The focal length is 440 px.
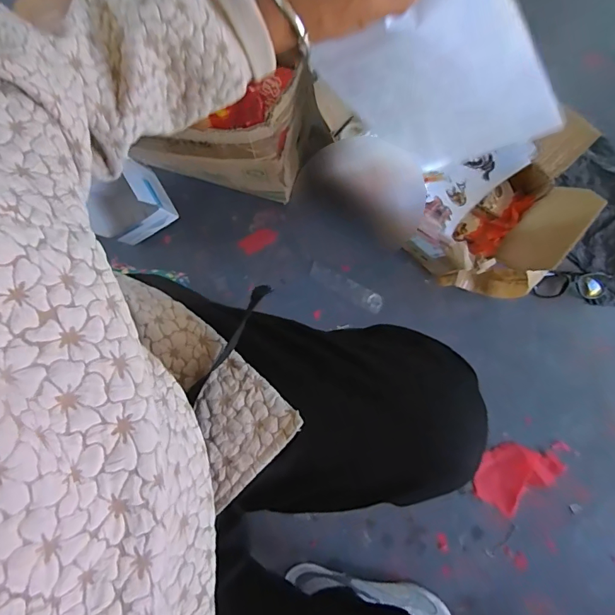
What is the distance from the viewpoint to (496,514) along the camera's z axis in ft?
2.435

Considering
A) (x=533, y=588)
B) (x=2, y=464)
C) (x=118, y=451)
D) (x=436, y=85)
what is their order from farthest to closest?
(x=533, y=588) → (x=436, y=85) → (x=118, y=451) → (x=2, y=464)

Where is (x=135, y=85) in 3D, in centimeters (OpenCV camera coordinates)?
(-11.3, -14.7, 27.2)

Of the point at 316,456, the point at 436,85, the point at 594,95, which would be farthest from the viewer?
the point at 594,95

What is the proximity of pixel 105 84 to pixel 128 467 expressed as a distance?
0.239m

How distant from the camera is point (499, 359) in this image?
0.772 m

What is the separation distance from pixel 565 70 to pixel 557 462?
2.351ft

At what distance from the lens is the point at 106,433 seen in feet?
0.672

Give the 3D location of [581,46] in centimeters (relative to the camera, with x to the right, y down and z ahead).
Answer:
(54.1, -52.1, 83.7)

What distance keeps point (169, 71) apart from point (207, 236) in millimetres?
480

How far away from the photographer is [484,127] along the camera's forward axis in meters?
0.476

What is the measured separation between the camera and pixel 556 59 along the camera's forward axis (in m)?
0.828

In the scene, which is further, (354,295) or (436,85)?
(354,295)

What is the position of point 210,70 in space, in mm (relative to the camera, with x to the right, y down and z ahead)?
(-67, -165, 287)

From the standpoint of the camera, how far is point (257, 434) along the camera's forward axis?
0.327 meters

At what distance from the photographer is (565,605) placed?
29.06 inches

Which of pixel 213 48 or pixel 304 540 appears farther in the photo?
pixel 304 540

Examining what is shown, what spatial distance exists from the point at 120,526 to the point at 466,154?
0.532 meters

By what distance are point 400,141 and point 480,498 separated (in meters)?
0.582

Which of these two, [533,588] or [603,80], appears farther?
[603,80]

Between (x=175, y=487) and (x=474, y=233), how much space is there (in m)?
0.549

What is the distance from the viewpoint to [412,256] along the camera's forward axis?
0.751 metres

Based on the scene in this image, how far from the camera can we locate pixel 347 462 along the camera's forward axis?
325mm
